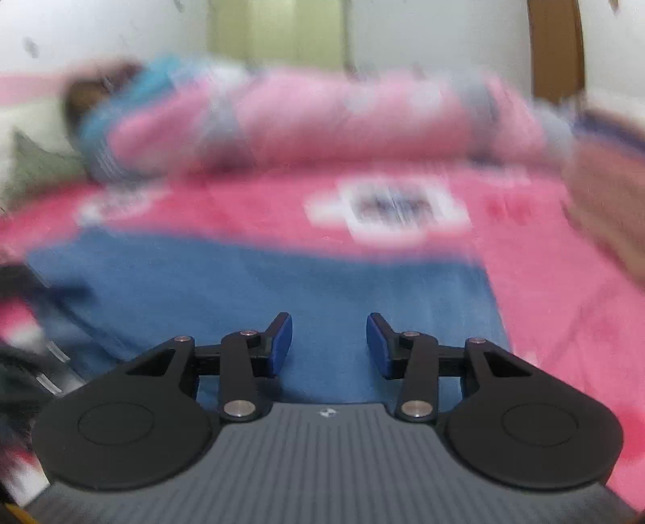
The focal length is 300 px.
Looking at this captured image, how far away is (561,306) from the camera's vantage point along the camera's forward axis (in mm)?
207

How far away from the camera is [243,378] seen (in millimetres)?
68

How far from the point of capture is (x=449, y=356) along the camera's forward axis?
8.4 centimetres

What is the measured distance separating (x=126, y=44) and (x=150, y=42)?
8.69 inches

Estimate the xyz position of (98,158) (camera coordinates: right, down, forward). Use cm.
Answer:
(-64.0, -25.6, 63.4)

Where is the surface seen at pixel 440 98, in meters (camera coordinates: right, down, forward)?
(0.268, -0.358, 0.615)

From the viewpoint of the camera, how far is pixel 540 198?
50.0 centimetres

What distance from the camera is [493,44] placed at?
5.998 feet

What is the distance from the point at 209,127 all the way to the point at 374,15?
89.06 inches

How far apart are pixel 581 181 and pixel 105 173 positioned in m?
1.090

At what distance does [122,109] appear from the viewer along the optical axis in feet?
2.061

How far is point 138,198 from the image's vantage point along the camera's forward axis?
0.585 m

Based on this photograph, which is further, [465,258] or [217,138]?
[217,138]

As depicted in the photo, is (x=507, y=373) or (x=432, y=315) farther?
(x=432, y=315)

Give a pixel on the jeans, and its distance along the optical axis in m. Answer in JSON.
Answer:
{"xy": [262, 290], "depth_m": 0.228}

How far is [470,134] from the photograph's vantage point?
652 millimetres

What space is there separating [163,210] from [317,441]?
55.7cm

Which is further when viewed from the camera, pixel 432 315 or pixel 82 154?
pixel 82 154
